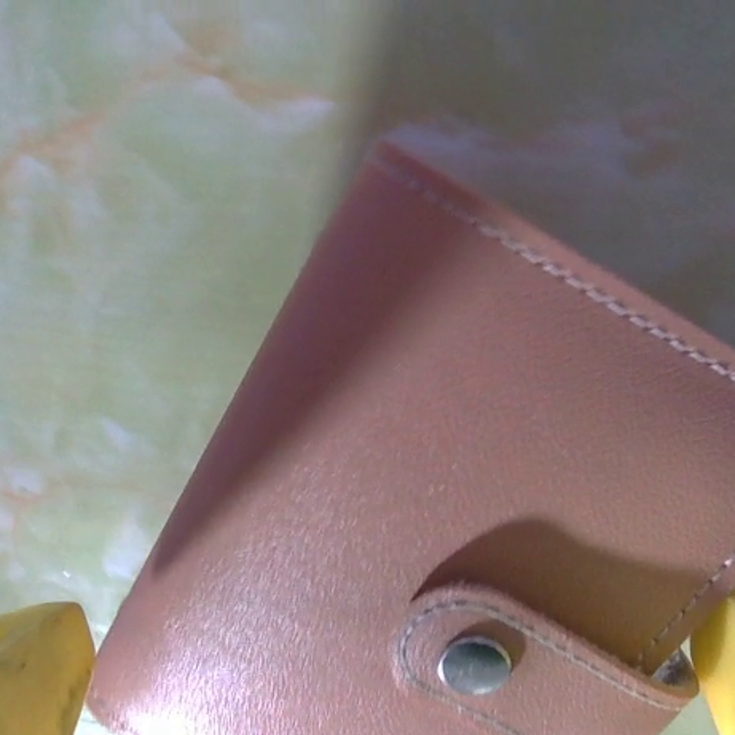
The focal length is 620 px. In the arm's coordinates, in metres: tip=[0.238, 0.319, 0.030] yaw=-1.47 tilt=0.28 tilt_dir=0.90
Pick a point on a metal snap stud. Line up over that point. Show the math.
Metal snap stud: pixel (475, 665)
Going straight down, the gripper lands at: (390, 626)
Gap right in the image ≈ 0.013 m
Gap up in the image ≈ 0.004 m
Image right, in the arm's axes = (cos(yaw), sin(yaw)) = (cos(-1.47), sin(-1.47)) = (0.101, -0.995)
Image up, in the arm's axes = (-sin(yaw), cos(yaw)) = (0.995, 0.101)
Move = gap right × image right + gap up × image up = 0.013 × (0.101, -0.995) + 0.004 × (0.995, 0.101) = (0.005, -0.013) m
New position = tip + move = (0.238, 0.319) + (0.005, -0.013) = (0.243, 0.306) m
Distance to move = √(0.005² + (-0.013)²) = 0.014 m
Lined up to begin with (within 0.02 m)? 0.014 < 0.02, so yes
